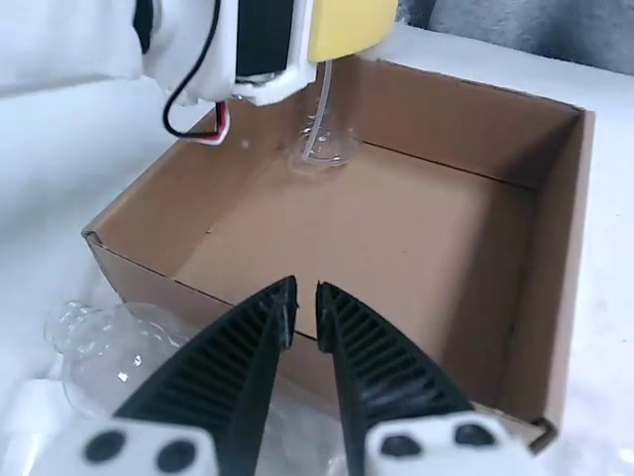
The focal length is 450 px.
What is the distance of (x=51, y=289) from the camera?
0.662ft

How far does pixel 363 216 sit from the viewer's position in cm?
25.9

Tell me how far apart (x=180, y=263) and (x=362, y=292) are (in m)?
0.094

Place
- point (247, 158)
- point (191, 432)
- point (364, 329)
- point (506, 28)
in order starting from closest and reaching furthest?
point (191, 432), point (364, 329), point (247, 158), point (506, 28)

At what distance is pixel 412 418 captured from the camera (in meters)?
0.082

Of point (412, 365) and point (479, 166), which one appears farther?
point (479, 166)

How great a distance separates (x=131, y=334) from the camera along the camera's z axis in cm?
18.8

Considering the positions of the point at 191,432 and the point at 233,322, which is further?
the point at 233,322

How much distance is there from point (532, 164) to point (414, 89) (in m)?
0.083

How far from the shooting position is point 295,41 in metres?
0.139

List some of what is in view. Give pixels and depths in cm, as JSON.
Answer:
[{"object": "box floor", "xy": [396, 239], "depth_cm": 24.8}]

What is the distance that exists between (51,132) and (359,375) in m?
0.278

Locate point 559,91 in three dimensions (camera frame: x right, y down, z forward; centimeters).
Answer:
(18.7, -11.7, 35.7)

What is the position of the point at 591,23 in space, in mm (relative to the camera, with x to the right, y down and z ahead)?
(209, -168, 349)

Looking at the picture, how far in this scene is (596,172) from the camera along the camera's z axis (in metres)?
0.293

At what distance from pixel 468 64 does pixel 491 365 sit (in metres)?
0.277

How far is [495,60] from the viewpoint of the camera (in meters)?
0.387

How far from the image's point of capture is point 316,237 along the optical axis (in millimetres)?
247
